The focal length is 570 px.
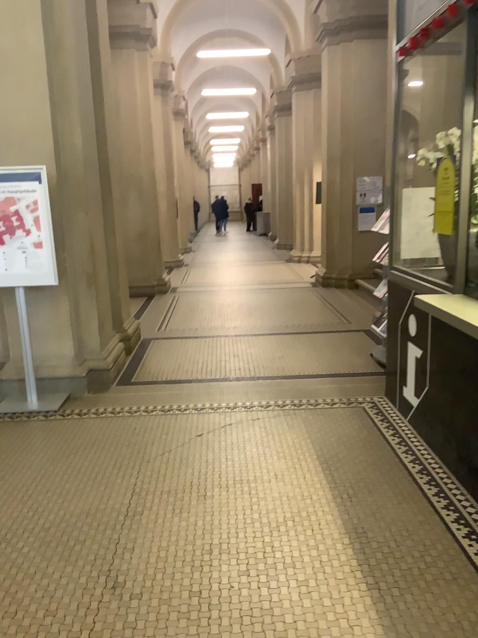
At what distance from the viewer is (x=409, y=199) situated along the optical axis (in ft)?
13.5

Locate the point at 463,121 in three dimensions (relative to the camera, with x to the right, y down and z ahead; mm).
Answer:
(1131, -996, 2906)

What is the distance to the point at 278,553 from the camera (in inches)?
98.4

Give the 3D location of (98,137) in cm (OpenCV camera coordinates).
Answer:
(-115, -148, 467)

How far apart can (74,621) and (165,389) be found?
8.51 feet

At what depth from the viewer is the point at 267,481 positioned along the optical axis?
3.17 m

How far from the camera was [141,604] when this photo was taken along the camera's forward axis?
2.20m

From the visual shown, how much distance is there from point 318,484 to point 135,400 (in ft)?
6.07

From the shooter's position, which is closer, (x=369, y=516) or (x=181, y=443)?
(x=369, y=516)

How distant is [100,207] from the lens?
4.84 metres

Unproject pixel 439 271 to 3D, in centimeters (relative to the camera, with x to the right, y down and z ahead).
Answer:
(130, -31, 373)

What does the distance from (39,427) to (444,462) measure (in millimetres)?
2691

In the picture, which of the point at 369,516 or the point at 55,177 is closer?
the point at 369,516

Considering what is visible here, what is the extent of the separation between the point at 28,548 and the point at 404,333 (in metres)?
2.64

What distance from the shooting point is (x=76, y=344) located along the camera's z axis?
4.90m

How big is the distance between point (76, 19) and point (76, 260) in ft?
6.15

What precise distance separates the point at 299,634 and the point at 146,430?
6.88 ft

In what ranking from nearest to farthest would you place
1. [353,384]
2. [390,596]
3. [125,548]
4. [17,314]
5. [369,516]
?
[390,596] < [125,548] < [369,516] < [17,314] < [353,384]

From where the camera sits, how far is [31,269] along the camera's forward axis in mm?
4250

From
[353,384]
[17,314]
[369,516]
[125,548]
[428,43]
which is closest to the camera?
[125,548]

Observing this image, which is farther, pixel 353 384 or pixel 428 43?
pixel 353 384

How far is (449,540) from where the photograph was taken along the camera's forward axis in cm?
256

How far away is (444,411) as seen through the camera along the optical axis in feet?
10.7
